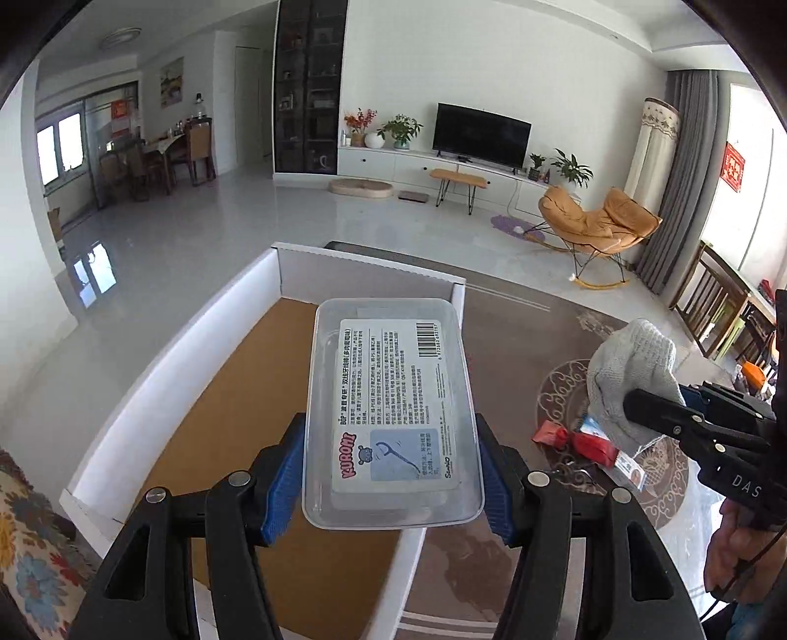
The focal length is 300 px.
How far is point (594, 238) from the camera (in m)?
1.327
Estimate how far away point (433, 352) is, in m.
0.103
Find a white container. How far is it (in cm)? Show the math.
Position in the image: (389, 385)
Endpoints: (307, 414), (473, 414)
Apparent size = 473 - 307 = 166 px
Physical size: about 5.3 cm
Distance from the camera = focal length * physical size / apparent size = 300 * 5.3 / 166 = 9.6 cm
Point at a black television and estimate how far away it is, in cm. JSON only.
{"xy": [463, 132], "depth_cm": 211.8}
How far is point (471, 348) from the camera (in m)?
0.432
